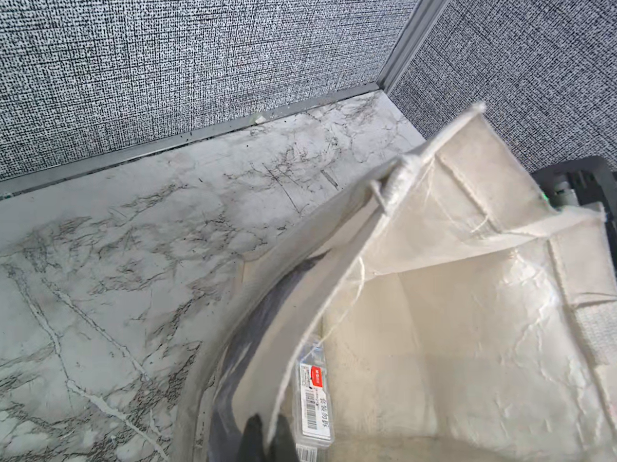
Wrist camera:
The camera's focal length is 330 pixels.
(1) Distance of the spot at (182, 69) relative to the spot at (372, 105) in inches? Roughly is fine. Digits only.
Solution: 17
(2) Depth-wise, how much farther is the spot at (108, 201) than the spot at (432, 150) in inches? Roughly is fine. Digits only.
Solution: 11
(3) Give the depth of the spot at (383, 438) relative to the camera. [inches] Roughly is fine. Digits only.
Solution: 13
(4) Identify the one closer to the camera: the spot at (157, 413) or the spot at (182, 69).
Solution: spot at (157, 413)
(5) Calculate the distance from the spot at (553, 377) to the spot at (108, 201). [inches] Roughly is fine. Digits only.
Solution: 19
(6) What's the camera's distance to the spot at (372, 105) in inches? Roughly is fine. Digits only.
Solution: 30
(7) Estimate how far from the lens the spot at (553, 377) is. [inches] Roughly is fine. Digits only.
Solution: 10
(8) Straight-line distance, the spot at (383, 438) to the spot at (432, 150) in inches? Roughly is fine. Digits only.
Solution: 11
